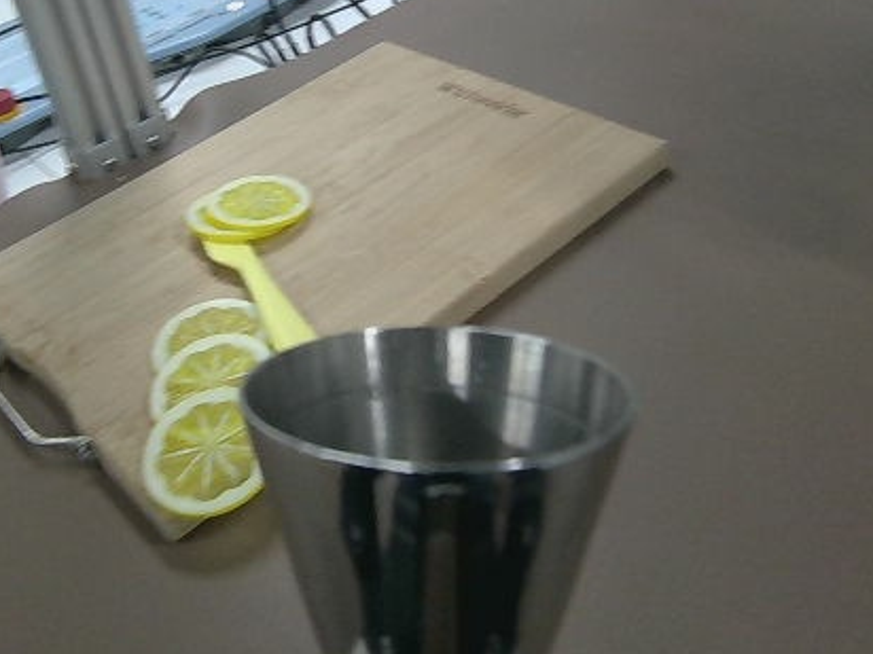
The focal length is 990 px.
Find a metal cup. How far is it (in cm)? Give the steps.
Position in the image: (456, 532)
Edge pixels: (282, 519), (594, 519)
Size in the image = 594 - 282 = 312 px
Actual size: about 3.8 cm
Distance = focal length * actual size / size in the image = 990 * 3.8 / 312 = 12.1 cm
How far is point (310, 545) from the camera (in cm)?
11.8
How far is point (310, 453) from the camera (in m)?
0.114
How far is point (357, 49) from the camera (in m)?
0.738
